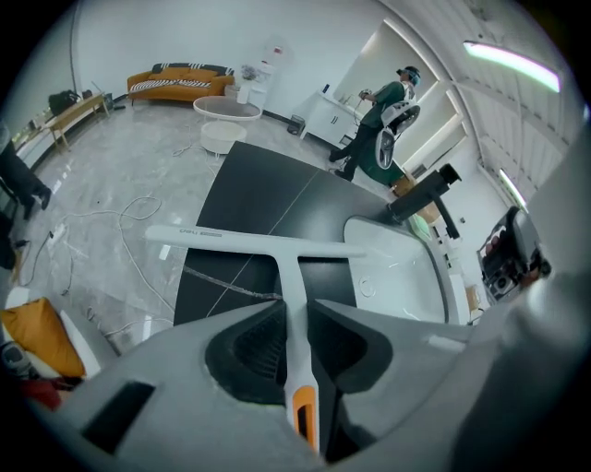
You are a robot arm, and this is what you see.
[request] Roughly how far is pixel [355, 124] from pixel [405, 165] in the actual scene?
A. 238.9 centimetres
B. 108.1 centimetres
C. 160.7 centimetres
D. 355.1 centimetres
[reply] A.
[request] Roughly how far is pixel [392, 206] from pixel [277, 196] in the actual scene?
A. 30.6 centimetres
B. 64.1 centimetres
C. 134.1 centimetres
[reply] A.
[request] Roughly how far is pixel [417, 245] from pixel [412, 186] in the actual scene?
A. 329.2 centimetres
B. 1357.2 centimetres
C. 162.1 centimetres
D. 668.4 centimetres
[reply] A.
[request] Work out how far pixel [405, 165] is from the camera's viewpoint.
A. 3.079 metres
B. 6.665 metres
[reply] A.
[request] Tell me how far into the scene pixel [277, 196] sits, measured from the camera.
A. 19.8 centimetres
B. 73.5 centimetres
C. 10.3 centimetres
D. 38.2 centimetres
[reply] A.
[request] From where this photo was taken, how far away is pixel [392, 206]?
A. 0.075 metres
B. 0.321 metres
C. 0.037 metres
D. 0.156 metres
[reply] B.
